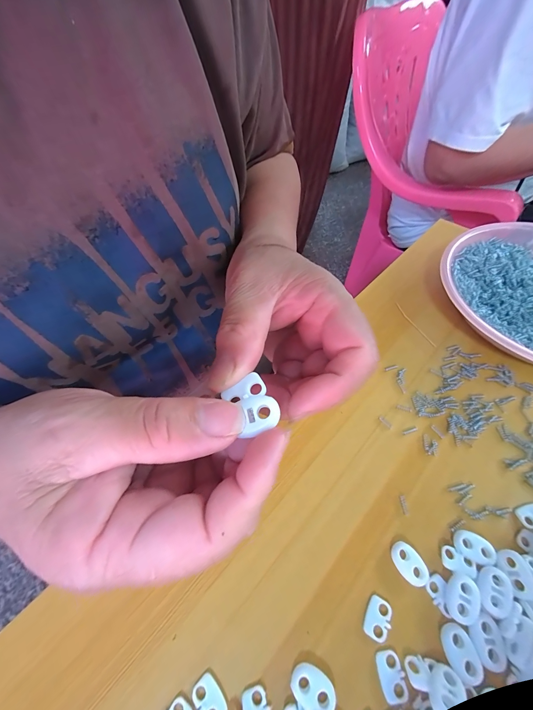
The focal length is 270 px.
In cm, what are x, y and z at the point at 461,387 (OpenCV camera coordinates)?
(16.1, 2.7, 22.2)

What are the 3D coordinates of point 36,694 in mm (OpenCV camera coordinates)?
(-122, 179, 142)

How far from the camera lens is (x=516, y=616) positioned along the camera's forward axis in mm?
143

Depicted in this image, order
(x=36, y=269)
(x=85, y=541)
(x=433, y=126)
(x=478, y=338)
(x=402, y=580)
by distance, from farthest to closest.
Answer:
(x=433, y=126) → (x=478, y=338) → (x=402, y=580) → (x=36, y=269) → (x=85, y=541)

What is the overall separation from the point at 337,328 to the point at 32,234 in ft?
0.512

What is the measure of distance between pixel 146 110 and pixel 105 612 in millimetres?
281

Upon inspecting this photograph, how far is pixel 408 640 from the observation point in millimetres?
146

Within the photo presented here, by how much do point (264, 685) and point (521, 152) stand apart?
71.3cm

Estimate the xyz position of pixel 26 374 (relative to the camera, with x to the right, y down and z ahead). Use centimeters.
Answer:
(-12.9, 1.1, 14.5)

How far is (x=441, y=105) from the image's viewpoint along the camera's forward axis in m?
0.429

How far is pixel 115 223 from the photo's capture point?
6.16 inches

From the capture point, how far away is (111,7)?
0.391 feet

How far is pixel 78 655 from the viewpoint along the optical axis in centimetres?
14.9

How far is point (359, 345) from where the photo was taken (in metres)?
0.108

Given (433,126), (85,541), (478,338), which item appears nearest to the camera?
(85,541)

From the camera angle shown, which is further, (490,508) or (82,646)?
(490,508)

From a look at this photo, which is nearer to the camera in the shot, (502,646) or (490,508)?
(502,646)

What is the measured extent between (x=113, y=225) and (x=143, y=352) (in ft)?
0.295

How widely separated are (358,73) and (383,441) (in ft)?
2.173

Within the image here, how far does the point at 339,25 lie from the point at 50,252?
777 mm

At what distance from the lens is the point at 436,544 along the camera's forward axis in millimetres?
169

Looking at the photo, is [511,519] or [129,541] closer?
[129,541]

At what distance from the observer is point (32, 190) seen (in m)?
0.130
